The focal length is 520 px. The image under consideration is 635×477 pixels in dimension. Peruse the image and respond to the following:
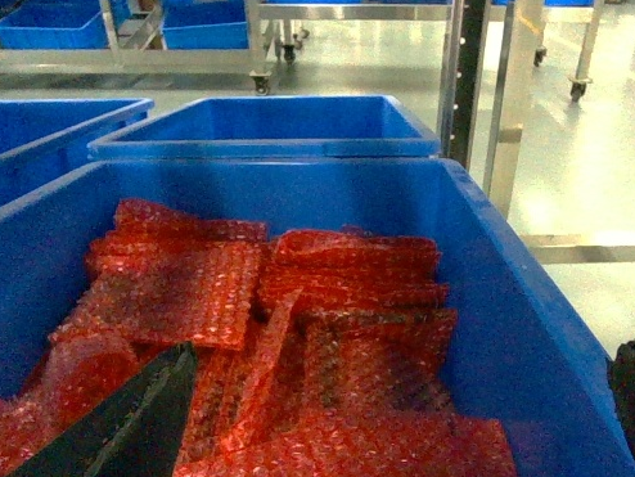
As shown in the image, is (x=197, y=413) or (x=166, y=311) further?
(x=166, y=311)

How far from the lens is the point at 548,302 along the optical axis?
9.02 inches

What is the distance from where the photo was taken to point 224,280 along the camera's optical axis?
39.7cm

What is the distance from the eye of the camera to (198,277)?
403mm

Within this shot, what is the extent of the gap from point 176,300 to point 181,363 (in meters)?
0.302

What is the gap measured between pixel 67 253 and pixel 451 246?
307 mm

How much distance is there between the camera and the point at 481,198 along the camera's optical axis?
376 mm

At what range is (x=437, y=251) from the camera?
0.415 meters

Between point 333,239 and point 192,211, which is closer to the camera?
point 333,239

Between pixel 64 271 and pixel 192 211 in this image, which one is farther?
pixel 192 211

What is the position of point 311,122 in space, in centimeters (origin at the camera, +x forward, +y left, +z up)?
(94.1, 1.0, 21.1)

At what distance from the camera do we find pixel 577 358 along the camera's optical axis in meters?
0.190

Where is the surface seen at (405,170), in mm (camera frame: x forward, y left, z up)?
(484, -84, 65)

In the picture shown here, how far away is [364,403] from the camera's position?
313 millimetres

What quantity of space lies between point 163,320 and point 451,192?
243 mm

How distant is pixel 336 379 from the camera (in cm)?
33.1

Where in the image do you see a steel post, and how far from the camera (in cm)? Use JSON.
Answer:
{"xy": [517, 76], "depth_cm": 70.5}
